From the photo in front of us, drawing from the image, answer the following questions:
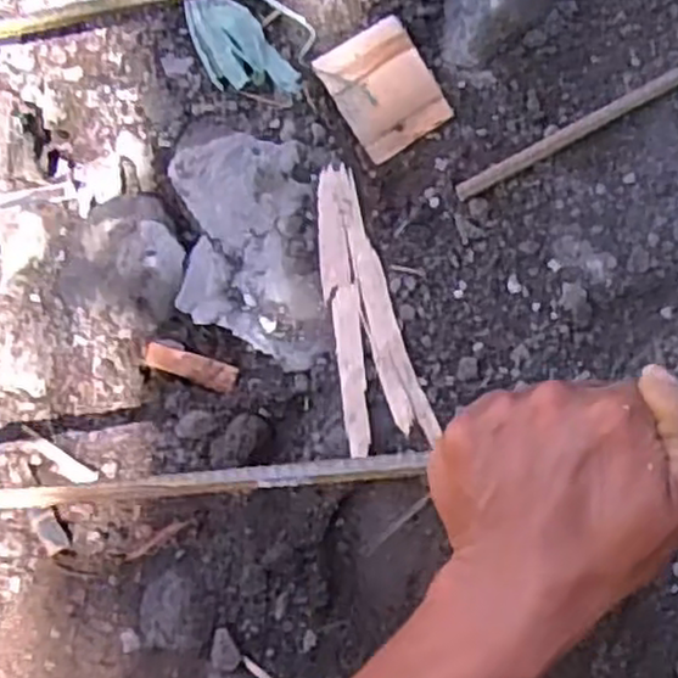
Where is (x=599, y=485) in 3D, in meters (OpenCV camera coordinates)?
(0.099, 0.056, 0.334)

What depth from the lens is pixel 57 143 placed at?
1.822ft

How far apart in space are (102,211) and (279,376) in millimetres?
145

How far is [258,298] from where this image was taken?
0.526 meters

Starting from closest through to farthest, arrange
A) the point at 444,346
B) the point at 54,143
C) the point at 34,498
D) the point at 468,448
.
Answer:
the point at 468,448, the point at 34,498, the point at 444,346, the point at 54,143

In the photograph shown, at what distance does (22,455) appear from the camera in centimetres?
54.3

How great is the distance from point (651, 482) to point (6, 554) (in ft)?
1.265

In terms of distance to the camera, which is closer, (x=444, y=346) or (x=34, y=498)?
(x=34, y=498)

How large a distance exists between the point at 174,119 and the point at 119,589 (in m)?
0.279

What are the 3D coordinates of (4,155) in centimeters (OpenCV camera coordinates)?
(-19.7, -10.9, 53.5)

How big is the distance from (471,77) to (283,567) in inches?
11.90

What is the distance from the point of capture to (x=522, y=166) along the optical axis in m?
0.497

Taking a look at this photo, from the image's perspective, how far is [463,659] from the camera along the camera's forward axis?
32.0cm

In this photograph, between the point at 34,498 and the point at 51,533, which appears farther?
the point at 51,533

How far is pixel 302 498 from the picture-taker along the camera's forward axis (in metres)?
0.521

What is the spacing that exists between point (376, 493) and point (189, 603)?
0.122 meters

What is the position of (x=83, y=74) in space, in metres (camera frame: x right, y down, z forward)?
(-0.159, -0.165, 0.560)

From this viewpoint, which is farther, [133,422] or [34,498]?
[133,422]

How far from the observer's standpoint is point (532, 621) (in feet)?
1.083

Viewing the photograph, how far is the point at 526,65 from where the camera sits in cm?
49.8

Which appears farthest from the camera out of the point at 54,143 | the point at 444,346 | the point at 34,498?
the point at 54,143

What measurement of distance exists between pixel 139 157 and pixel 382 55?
0.159 meters

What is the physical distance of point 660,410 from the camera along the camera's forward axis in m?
0.343
